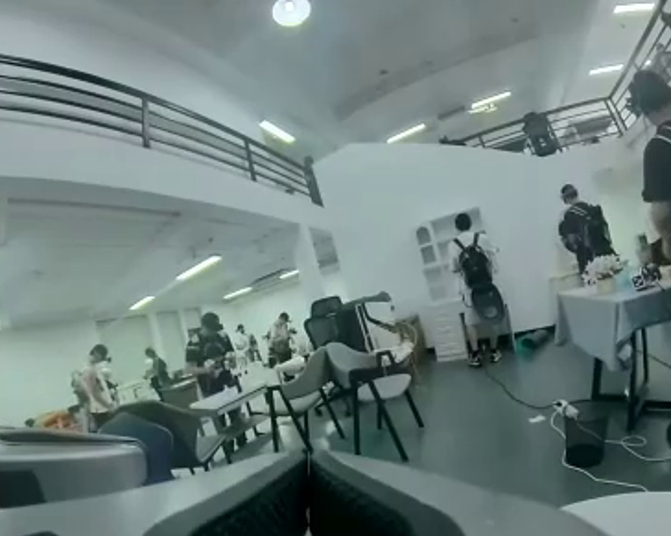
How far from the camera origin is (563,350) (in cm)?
271.7

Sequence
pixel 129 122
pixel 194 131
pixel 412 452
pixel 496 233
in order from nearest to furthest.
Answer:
1. pixel 412 452
2. pixel 129 122
3. pixel 194 131
4. pixel 496 233

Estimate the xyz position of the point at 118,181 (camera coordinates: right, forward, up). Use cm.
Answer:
(-181.4, 197.7, 80.8)

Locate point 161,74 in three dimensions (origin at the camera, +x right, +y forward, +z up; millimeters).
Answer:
(-2480, 3379, 3003)

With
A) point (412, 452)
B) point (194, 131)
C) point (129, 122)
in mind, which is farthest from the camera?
point (194, 131)

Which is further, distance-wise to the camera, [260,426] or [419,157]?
[419,157]

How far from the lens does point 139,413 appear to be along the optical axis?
103.1 centimetres

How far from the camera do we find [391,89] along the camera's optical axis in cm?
696.5

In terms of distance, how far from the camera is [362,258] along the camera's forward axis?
4845mm

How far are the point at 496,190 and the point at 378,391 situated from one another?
3719 millimetres

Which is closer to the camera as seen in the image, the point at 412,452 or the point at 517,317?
the point at 412,452

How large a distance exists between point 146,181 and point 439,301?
4.055 m

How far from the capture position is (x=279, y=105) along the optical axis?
625.3 cm

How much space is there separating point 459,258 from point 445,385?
4.869ft

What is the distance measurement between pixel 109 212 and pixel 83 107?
46.41 inches

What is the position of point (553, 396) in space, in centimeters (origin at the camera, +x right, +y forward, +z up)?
(178.1, 180.2, -95.5)

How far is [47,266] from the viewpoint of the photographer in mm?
2824

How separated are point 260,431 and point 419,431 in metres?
1.763

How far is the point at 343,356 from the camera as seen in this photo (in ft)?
6.555

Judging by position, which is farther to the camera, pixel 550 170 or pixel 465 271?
pixel 550 170

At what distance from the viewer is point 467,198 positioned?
4.172 metres

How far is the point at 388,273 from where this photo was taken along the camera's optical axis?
461.5 centimetres

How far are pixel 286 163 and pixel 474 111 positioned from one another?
6.777 m
